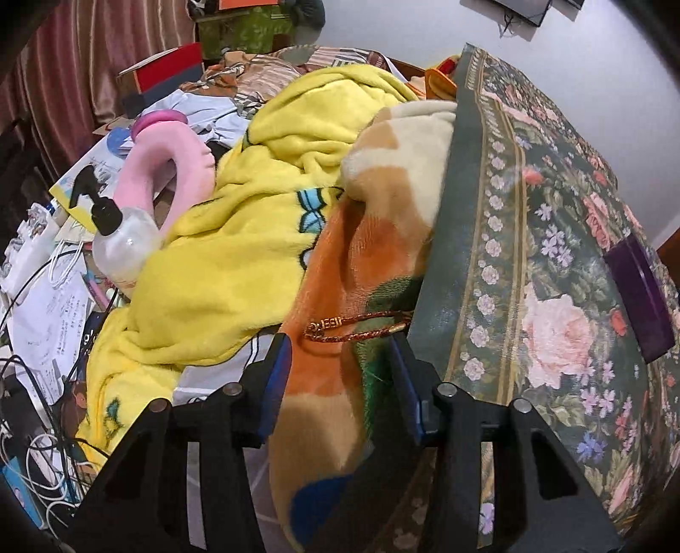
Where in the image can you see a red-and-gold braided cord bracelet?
(357, 329)

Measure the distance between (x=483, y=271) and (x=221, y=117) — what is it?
18.15 inches

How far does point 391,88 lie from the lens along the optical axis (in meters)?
0.272

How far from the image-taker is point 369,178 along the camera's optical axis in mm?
157

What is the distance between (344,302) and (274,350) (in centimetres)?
7.4

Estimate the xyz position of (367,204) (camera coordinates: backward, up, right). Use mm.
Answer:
(-159, 44, 16)

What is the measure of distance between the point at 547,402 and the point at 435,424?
0.082 metres

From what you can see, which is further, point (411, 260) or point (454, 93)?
point (454, 93)

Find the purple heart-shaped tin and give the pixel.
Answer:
(642, 289)

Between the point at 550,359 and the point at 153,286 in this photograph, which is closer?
the point at 550,359

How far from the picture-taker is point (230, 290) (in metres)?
0.161

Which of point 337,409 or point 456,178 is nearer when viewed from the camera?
point 337,409

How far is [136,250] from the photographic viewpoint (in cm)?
16.5

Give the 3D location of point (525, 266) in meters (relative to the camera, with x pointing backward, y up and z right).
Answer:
(-0.128, 0.005, 0.111)

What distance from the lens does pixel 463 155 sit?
165 mm

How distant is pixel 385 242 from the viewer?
160mm

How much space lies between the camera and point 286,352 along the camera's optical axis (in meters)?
0.109

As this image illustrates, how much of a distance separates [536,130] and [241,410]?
353 mm

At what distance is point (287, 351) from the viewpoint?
0.110m

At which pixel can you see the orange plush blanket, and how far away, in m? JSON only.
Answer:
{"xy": [336, 272], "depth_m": 0.171}

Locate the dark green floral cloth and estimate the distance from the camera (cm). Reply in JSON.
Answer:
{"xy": [548, 255], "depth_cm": 12.7}

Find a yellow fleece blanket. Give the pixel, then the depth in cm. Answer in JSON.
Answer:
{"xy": [238, 255], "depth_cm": 16.7}
